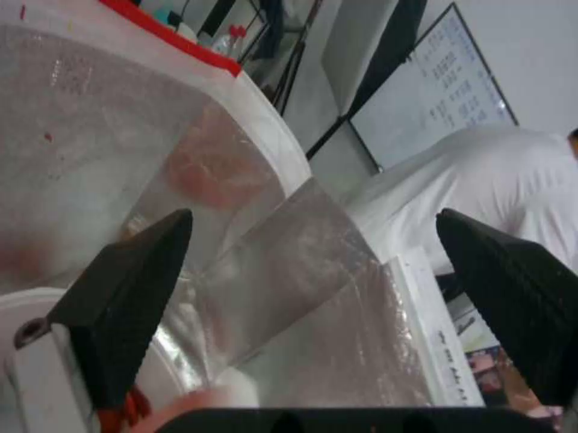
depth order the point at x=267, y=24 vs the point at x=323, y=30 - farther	The point at x=323, y=30
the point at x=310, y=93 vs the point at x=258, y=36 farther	The point at x=310, y=93
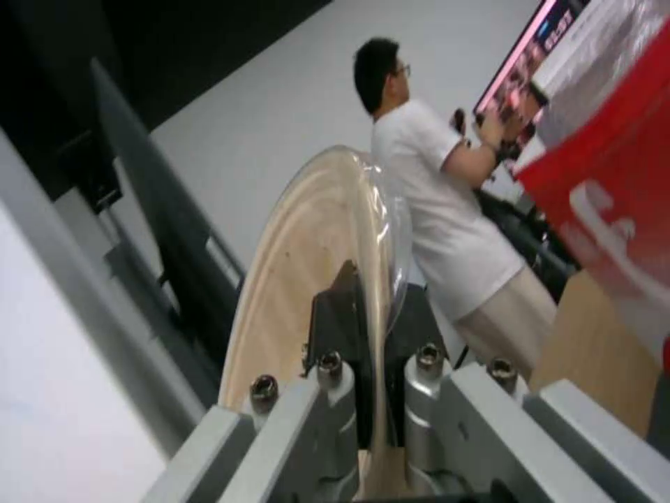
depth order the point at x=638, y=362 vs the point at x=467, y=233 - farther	The point at x=467, y=233
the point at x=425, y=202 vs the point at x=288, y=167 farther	The point at x=288, y=167
